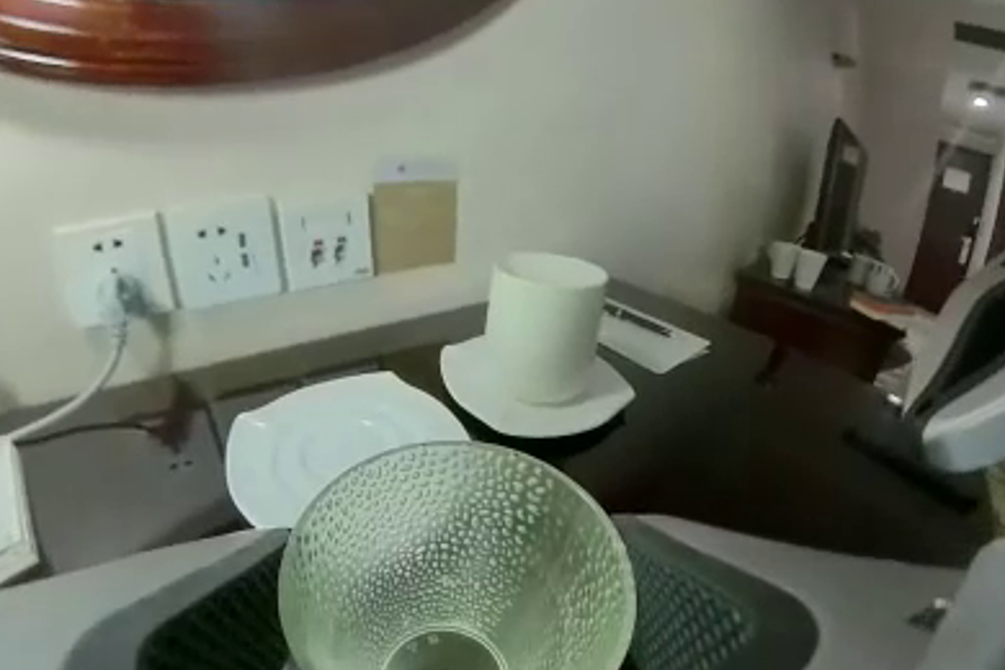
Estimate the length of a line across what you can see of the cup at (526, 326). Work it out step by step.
Real size ≈ 7.5 cm
Edge pixels: (488, 320), (595, 337)
Size in the image = √((595 - 488)² + (337 - 320)²) = 108 px
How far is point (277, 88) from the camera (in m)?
0.287
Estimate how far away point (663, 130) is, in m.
0.582
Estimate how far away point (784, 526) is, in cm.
17.6
